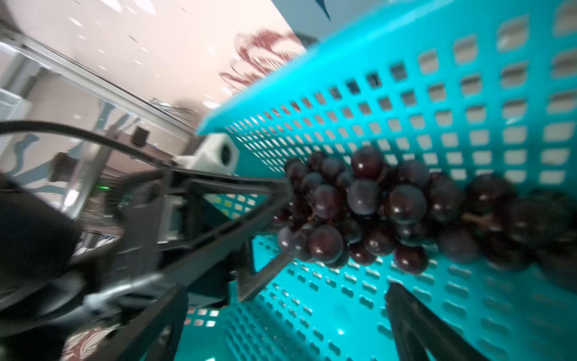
### wrist cam says up or down from the gripper axis for the teal basket near (445, 81)? Format: JSON
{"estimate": "up"}

### Sideways, where's the teal basket near (445, 81) compared to the fingertips in m? Roughly is fine. Format: JSON Positive means right.
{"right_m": 0.07}

### how far ahead along the gripper direction is the teal basket near (445, 81)
I need it in m. Roughly is fine. Format: JSON
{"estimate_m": 0.03}

